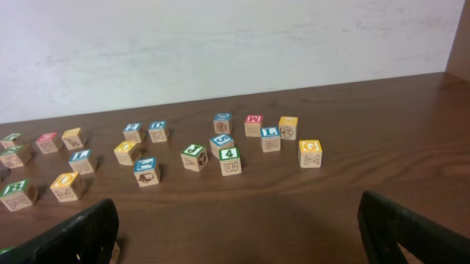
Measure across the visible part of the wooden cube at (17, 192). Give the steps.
Actual size ≈ 4.0 cm
Edges: (14, 182), (22, 207)
Size in pixels = √((22 - 14)² + (207 - 182)²) = 26 px
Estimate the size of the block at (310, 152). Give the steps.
Actual size ≈ 4.0 cm
Edges: (310, 140), (310, 167)
Size in pixels = 167 - 140 = 27 px
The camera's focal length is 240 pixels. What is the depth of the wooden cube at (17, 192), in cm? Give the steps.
Distance = focal length · actual size / size in pixels = 240 · 4.0 / 26 = 36.9 cm
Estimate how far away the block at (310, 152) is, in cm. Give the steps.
Distance = focal length · actual size / size in pixels = 240 · 4.0 / 27 = 35.6 cm
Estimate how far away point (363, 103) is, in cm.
51.2
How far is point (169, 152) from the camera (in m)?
0.433
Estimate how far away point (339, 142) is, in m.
0.403
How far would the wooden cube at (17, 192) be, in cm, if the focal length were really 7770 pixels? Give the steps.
Distance = focal length · actual size / size in pixels = 7770 · 4.0 / 26 = 1195.4 cm
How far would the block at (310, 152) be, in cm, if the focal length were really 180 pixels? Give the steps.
Distance = focal length · actual size / size in pixels = 180 · 4.0 / 27 = 26.7 cm
